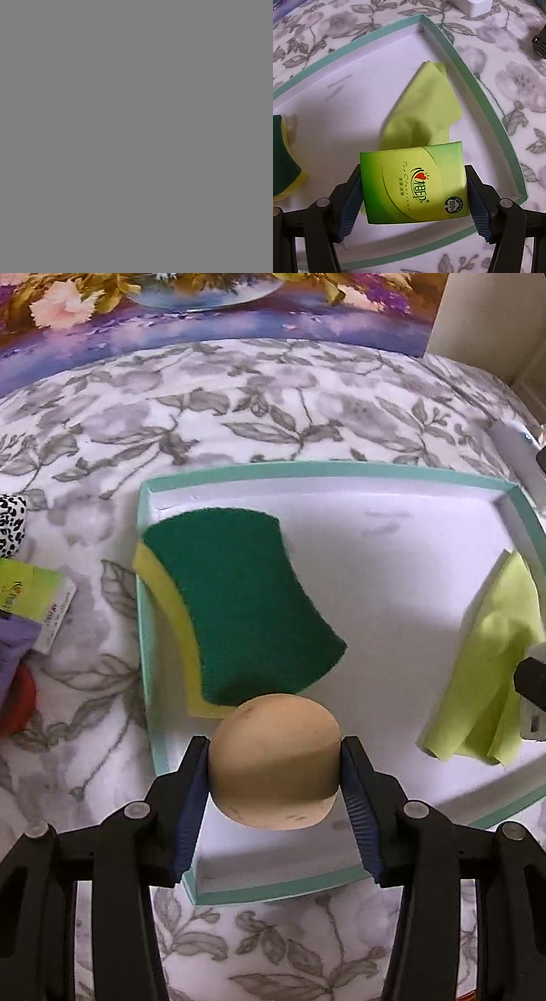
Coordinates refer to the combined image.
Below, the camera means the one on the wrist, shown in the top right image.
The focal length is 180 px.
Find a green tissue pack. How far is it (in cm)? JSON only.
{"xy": [414, 183], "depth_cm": 9.5}
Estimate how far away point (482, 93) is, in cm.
15.4
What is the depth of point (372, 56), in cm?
21.1
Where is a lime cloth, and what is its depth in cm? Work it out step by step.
Position in the image: (424, 110)
Edges: (398, 98), (449, 129)
Apparent size = sqrt((449 - 398)**2 + (129 - 98)**2) = 60 px
True size ~ 5.9 cm
Distance from the camera = focal length * true size / apparent size = 180 * 5.9 / 60 = 17.7 cm
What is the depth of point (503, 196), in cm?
14.7
